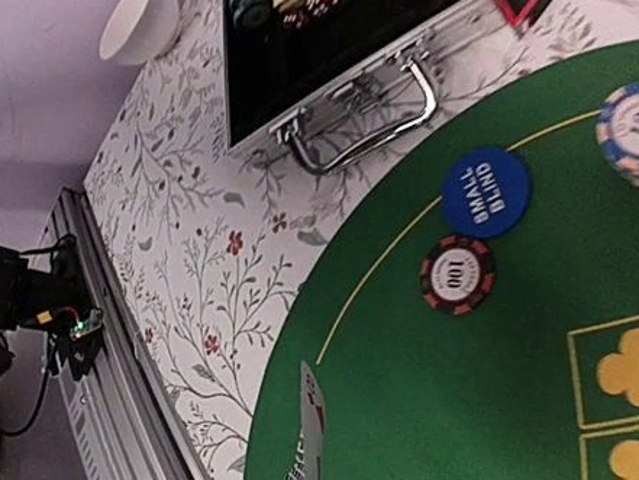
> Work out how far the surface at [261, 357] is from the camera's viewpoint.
0.315 m
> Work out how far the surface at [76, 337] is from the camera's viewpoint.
0.473 m
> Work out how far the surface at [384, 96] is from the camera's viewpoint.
0.304 m
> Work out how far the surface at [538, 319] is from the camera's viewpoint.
0.207 m
